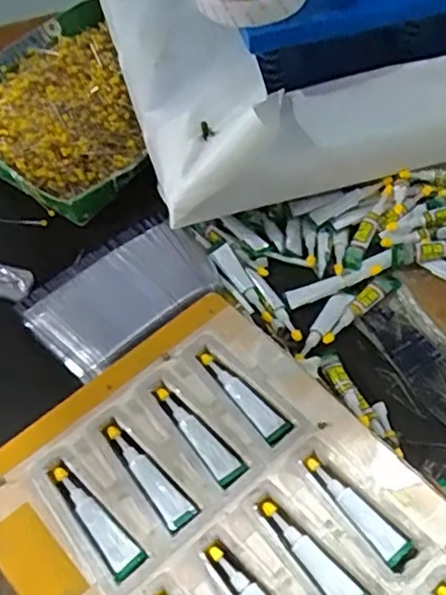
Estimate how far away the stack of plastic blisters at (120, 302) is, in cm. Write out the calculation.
Endpoints: (45, 348), (197, 241)
Real span ≈ 14.9 cm
Span in pixels = √((197 − 45)² + (348 − 241)²) = 186 px
Focal length ≈ 620 px
Depth = focal length × real span / span in pixels = 620 × 14.9 / 186 = 49.7 cm
